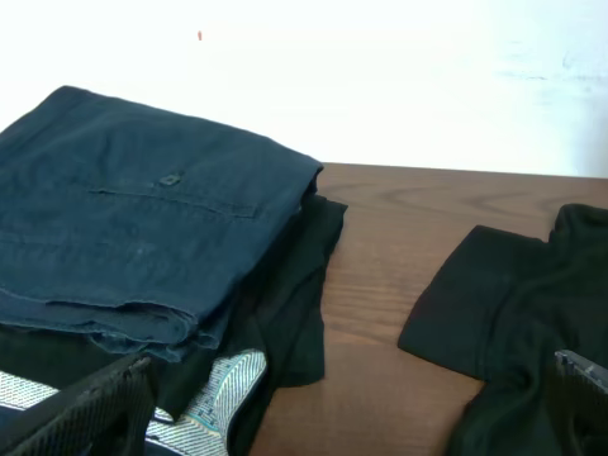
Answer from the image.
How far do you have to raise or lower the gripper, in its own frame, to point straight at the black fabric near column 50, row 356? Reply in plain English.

The up/down move of the end effector in its own frame that lines it up with the black fabric near column 50, row 356 is 8.9cm down.

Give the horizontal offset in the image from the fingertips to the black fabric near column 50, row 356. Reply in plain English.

16.6cm left to line up with the black fabric near column 50, row 356.

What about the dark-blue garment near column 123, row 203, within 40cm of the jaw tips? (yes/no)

yes

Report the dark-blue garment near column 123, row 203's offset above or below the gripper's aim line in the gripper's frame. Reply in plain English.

The TCP, moving up or down in the gripper's own frame to center on the dark-blue garment near column 123, row 203, needs to go 3.2cm down.

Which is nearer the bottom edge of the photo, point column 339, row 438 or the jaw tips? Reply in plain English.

Point column 339, row 438 is closer to the bottom edge than the jaw tips.

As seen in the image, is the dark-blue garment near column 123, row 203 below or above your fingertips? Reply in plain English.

The dark-blue garment near column 123, row 203 appears above the fingertips in the image.

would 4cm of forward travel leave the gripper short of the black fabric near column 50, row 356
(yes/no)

yes

